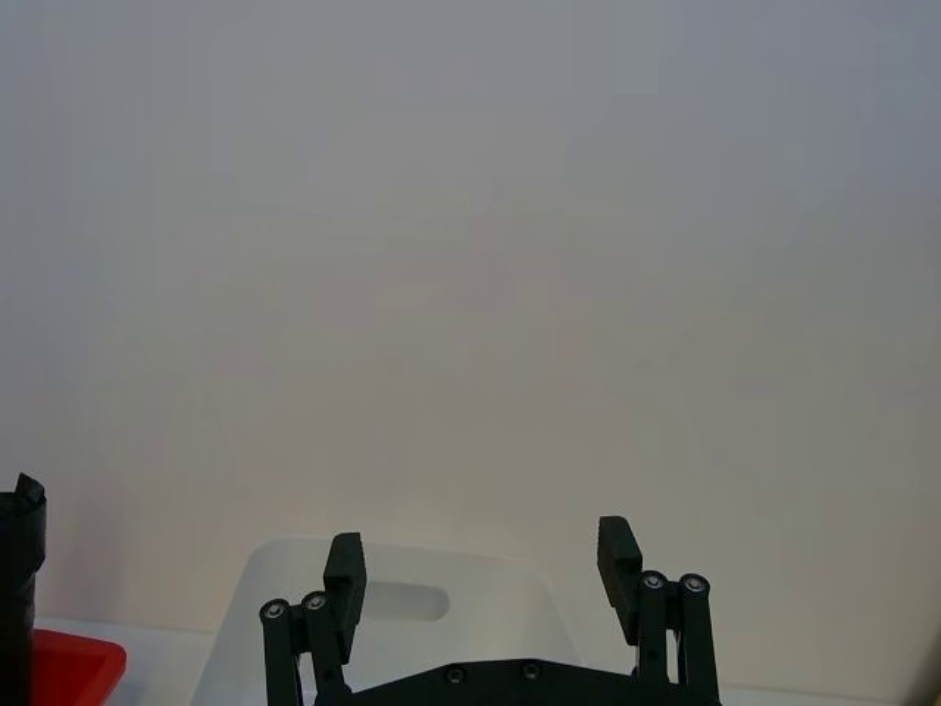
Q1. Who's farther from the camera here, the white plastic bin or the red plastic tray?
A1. The white plastic bin sits farther back.

